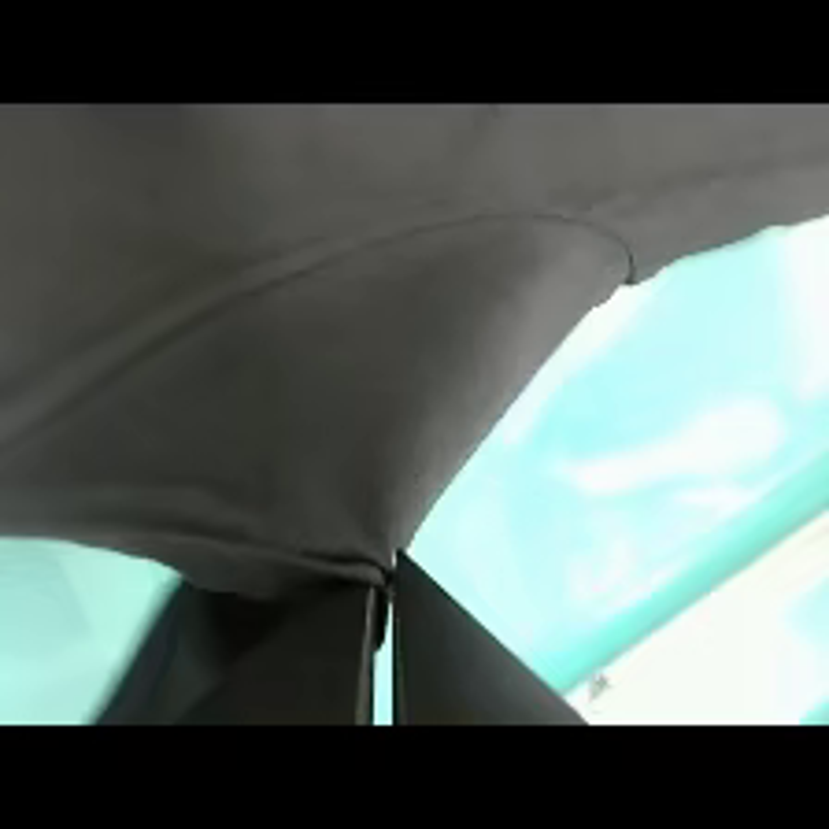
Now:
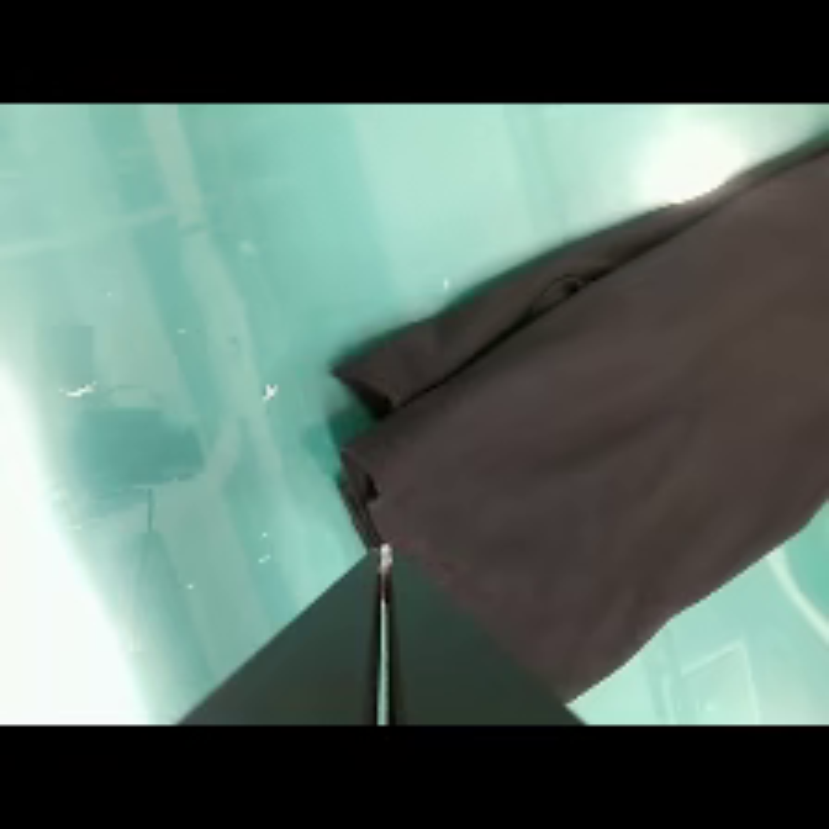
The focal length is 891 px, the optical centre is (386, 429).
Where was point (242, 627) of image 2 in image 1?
out of view
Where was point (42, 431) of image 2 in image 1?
out of view
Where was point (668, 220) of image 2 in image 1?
out of view
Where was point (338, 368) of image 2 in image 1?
out of view
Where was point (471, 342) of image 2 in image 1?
out of view
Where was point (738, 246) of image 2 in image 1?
out of view
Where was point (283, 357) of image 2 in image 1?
out of view
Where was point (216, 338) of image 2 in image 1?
out of view
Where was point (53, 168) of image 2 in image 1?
out of view
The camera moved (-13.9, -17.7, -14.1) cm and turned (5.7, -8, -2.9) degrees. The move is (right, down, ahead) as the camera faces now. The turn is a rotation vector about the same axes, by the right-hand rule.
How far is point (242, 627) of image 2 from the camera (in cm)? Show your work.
Same point in image 1: out of view, so can't triangulate
Depth by eye ≈ 39.6 cm
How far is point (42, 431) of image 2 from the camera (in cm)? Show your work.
Same point in image 1: out of view, so can't triangulate
Depth by eye ≈ 36.1 cm
